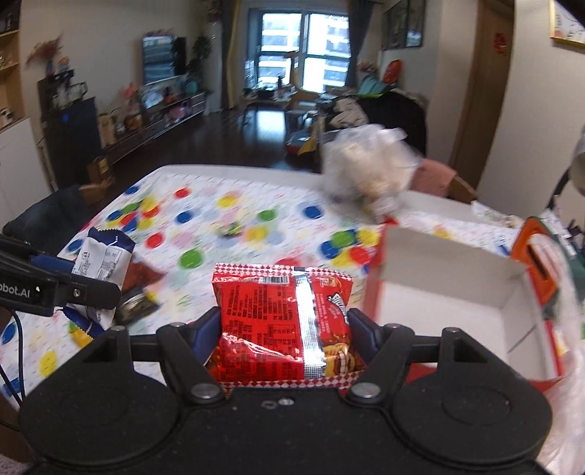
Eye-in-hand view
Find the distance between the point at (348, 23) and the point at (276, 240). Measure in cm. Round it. 472
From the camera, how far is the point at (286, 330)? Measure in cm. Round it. 12
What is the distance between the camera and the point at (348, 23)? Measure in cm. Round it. 325
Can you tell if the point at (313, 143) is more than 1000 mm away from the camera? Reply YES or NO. YES
